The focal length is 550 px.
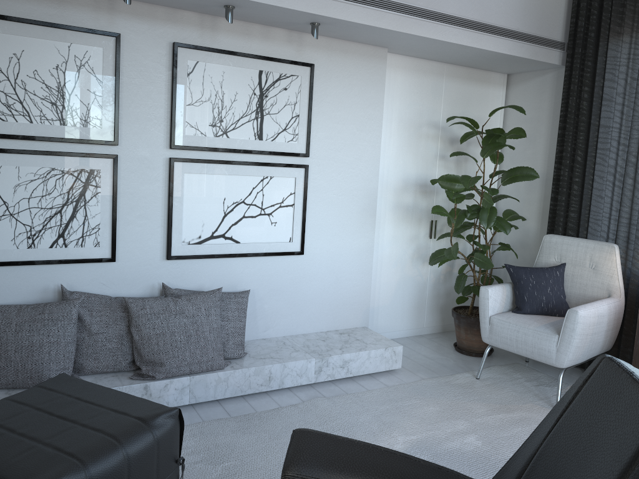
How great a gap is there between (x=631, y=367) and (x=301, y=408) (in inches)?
71.0

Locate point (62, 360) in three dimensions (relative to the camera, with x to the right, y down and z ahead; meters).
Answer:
(-1.11, 0.62, 2.39)

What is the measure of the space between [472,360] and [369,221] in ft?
3.57

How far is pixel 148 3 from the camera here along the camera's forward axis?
2654 mm

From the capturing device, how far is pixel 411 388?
295 cm

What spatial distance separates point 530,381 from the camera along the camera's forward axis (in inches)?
124

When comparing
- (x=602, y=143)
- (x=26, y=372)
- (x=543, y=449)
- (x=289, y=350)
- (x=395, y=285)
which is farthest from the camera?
(x=395, y=285)

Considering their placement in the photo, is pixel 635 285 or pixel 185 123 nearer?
pixel 185 123

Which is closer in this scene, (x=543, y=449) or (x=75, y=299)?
(x=543, y=449)

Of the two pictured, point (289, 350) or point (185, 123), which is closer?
point (185, 123)

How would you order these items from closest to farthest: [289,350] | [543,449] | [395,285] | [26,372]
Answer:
[543,449] → [26,372] → [289,350] → [395,285]

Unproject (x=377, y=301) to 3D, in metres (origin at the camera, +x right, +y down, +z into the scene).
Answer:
(0.38, 0.56, 3.68)

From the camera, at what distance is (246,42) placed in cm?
292

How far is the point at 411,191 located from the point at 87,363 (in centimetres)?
222

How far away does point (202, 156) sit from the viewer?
2.87 meters

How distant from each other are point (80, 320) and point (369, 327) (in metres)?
1.85

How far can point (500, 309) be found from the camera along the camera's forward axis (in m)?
3.15

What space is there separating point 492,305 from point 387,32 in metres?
1.61

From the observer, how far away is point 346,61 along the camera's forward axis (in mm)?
3227

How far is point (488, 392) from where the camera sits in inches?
117

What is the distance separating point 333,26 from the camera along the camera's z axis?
2.89m

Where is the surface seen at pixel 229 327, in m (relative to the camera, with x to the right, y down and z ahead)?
(-0.46, 0.56, 2.83)

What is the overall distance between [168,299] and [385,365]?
50.5 inches
